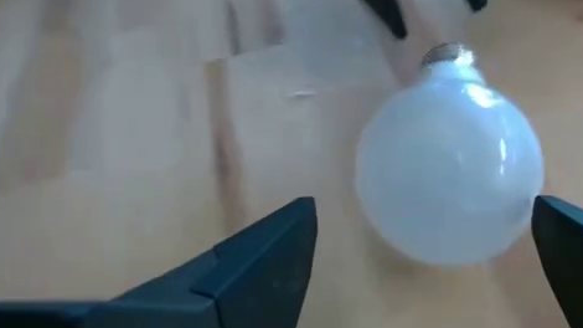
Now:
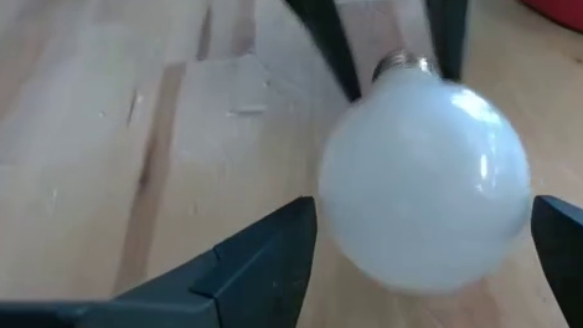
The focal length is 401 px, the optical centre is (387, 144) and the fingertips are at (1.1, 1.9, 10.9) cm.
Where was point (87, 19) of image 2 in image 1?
[109, 24]
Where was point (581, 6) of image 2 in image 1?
out of view
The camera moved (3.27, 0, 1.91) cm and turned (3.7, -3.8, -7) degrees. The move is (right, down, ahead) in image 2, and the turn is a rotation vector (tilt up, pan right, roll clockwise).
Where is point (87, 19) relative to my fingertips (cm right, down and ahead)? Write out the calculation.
In image 1: (109, 24)
Lens distortion: small
Without the rotation = (109, 24) rotated by (-3.7, 3.8, 7) degrees = (165, 27)
Shift in x = 165 - 87 = 78 px
Pixels from centre = 165 - 387 = -222 px
Depth = (focal length * move right - pixels from centre * move ahead) / shift = (401 * 3.27 - (-222) * 1.91) / 78 = (1311.27 - (-424.02)) / 78 = 1735.29 / 78 = 22.2 cm
Right of the camera: about -16.9 cm
Down from the camera: about -7.0 cm
Offset = (right, down, depth) - fingertips = (-16.9, -7.0, 22.2) - (1.1, 1.9, 10.9) = (-18.0, -8.9, 11.3) cm
Between the fingers? no
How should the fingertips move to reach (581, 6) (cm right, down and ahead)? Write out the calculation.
In image 1: out of view, so can't triangulate
Depth by eye: about 20.3 cm
Right of the camera = (x - centre x) * depth / focal length = (581 - 387) * 20.3 / 401 = 9.8 cm
Down from the camera = (y - centre y) * depth / focal length = (6 - 144) * 20.3 / 401 = -7.0 cm
Offset = (right, down, depth) - fingertips = (9.8, -7.0, 20.3) - (1.1, 1.9, 10.9) = (8.7, -8.9, 9.4) cm
Between the fingers? no
